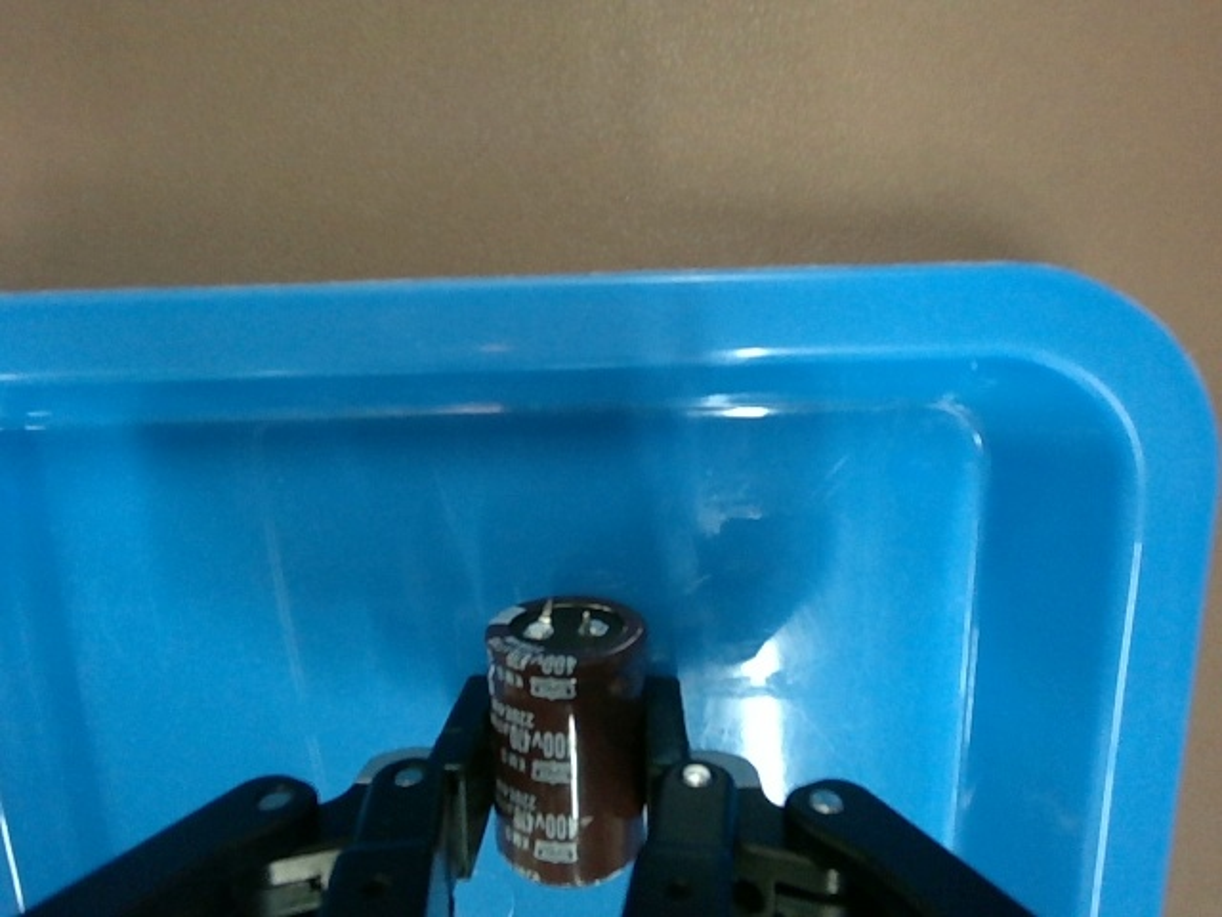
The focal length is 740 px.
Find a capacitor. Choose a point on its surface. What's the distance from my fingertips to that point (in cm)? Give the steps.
Where the fingertips would meet: at (570, 746), depth ≈ 16.4 cm
Capacitor: at (566, 658), depth ≈ 12.1 cm
Forward = object depth - fingertip depth = 12.1 - 16.4 = -4.3 cm
Right of the fingertips ≈ 0.2 cm
Down from the fingertips ≈ -3.1 cm
Straight-line distance = sqrt(forward^2 + right^2 + down^2) = sqrt((-4.3)^2 + 0.2^2 + (-3.1)^2) = 5.3 cm
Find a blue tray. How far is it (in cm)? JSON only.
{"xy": [898, 505], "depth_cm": 14.9}
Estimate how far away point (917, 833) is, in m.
0.102
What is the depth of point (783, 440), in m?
0.146
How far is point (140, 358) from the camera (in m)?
0.117
